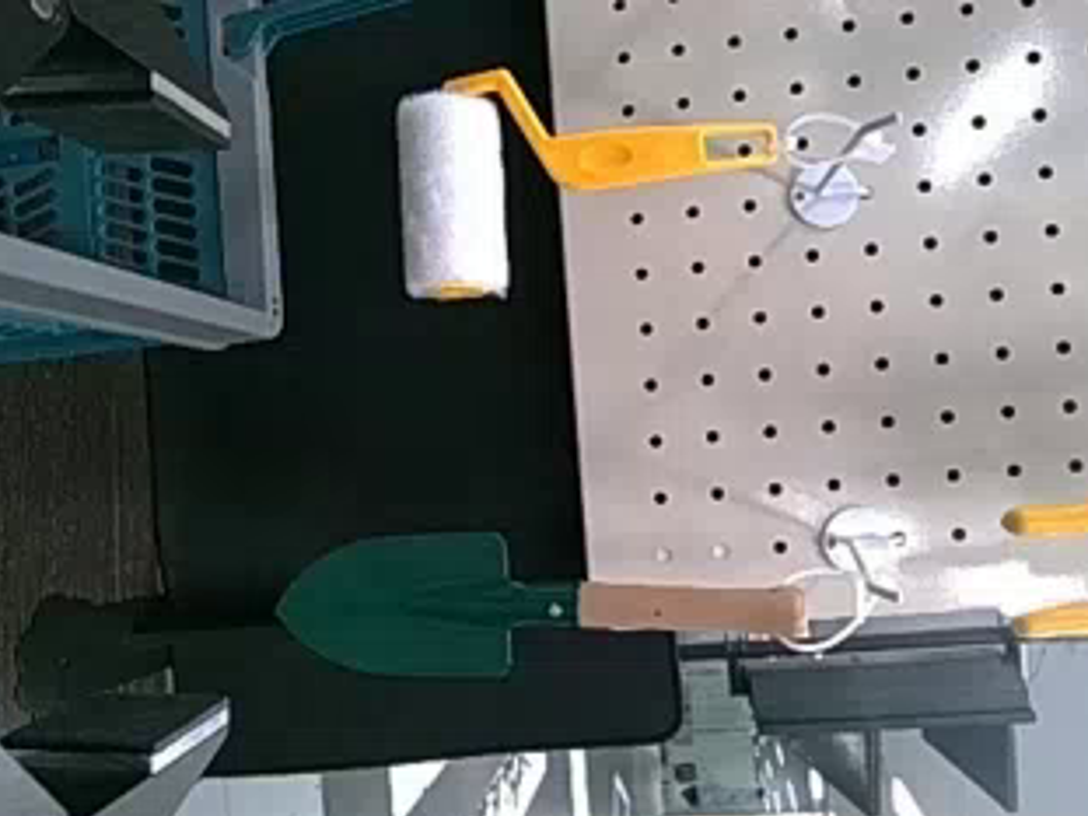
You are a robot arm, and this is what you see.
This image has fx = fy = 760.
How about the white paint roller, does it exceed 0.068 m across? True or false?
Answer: false
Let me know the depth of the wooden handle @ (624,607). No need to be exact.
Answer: Depth: 0.30 m.
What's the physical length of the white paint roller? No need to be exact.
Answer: 0.08 m or so.
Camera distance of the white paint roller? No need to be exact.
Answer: Somewhere near 0.30 m.
